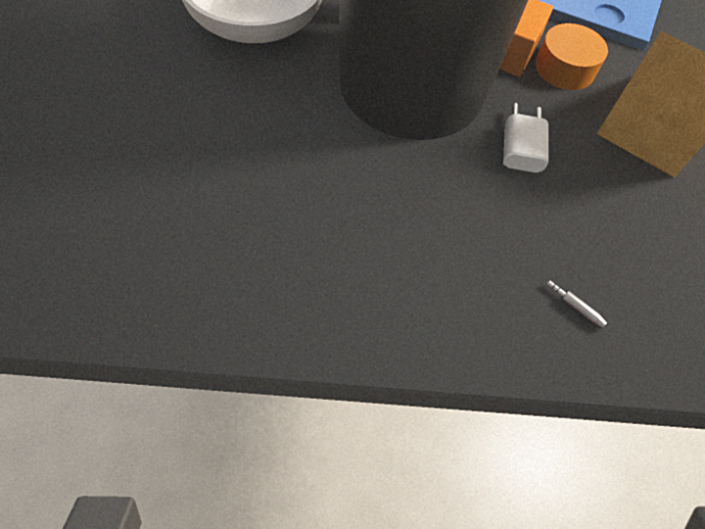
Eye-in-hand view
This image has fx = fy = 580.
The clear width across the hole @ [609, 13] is 28 mm.
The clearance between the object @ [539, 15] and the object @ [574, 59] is 5 mm.
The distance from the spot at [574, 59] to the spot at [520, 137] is 98 mm.
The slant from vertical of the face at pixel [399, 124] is 3°.
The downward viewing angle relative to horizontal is 60°.
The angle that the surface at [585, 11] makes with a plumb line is 90°.
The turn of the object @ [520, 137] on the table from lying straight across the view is 80°.
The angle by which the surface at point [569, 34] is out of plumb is 90°.
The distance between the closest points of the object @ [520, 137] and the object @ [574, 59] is 43 mm.
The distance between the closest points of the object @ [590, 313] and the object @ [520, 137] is 95 mm.
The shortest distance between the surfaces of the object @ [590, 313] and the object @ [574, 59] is 194 mm.
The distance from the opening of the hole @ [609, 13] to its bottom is 4 mm.
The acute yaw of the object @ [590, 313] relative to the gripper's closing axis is 43°.
